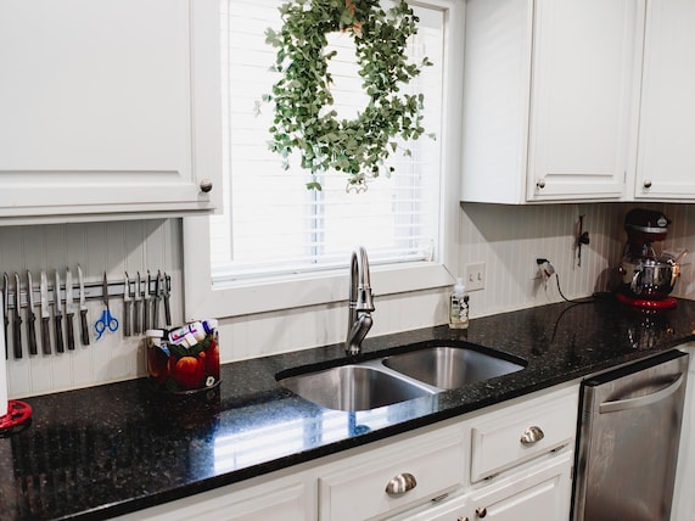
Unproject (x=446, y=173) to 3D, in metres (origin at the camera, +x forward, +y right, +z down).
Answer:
(2.28, 0.35, -0.31)

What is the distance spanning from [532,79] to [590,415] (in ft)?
3.43

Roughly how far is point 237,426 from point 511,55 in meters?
1.45

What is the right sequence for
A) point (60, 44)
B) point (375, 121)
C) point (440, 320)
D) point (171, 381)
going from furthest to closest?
point (440, 320) → point (375, 121) → point (171, 381) → point (60, 44)

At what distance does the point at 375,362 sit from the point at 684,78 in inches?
61.3

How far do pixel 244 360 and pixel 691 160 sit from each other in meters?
1.79

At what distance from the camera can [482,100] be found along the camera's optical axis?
221 centimetres

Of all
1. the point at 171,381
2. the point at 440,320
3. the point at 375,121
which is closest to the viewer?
the point at 171,381

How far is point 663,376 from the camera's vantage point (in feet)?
6.96

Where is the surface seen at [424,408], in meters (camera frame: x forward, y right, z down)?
(1.54, 0.18, 0.35)

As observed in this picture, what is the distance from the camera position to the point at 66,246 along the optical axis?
61.6 inches

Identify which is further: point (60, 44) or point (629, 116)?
point (629, 116)

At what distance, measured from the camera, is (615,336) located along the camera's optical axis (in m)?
2.22

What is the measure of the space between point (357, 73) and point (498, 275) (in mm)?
978

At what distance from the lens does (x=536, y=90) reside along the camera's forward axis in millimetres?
2061

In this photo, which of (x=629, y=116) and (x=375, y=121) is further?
(x=629, y=116)

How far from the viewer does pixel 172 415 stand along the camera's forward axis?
147cm

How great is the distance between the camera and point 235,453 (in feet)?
4.22

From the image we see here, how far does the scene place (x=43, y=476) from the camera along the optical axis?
118cm

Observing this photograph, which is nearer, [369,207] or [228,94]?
[228,94]

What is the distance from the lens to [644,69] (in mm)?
2367

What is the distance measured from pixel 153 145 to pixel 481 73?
4.18 ft

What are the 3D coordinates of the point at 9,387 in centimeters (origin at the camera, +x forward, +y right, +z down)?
(153, -80, 30)
